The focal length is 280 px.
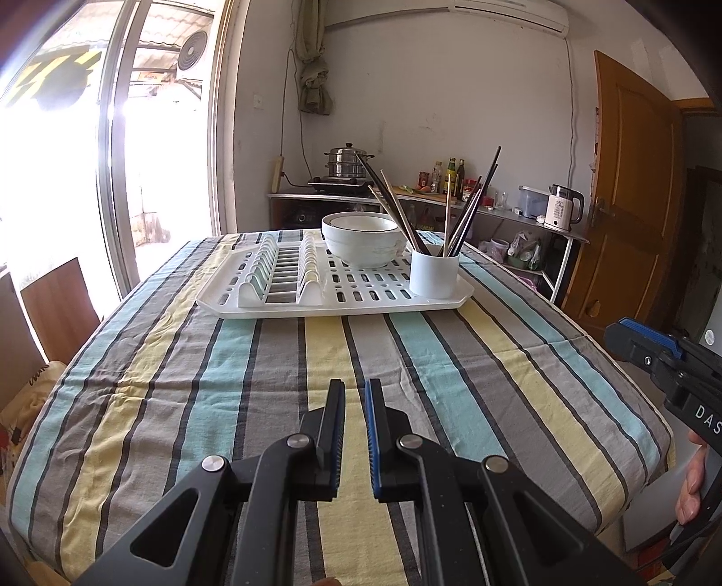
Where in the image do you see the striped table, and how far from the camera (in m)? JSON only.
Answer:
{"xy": [253, 360], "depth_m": 0.260}

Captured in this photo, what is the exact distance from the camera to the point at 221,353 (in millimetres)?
264

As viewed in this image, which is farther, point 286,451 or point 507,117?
point 507,117

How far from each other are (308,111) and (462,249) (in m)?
1.662

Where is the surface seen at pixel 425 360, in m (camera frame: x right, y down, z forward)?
(0.069, 0.046, 0.276)

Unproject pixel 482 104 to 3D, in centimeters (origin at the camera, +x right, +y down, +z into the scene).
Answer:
(79.1, -134.0, 124.6)

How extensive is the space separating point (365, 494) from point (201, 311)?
304 mm

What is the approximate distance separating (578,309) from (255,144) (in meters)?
2.136

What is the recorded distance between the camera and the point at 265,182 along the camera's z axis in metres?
1.451

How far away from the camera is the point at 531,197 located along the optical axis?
49.78 inches

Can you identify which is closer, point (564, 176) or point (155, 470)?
point (155, 470)

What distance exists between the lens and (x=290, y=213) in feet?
5.516

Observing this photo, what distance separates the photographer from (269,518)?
1.88 inches

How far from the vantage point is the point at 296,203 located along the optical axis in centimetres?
164.8

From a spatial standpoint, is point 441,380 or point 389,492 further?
point 441,380

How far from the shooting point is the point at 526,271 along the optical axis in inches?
58.60

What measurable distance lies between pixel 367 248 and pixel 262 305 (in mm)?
183

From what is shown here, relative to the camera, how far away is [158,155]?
1455mm
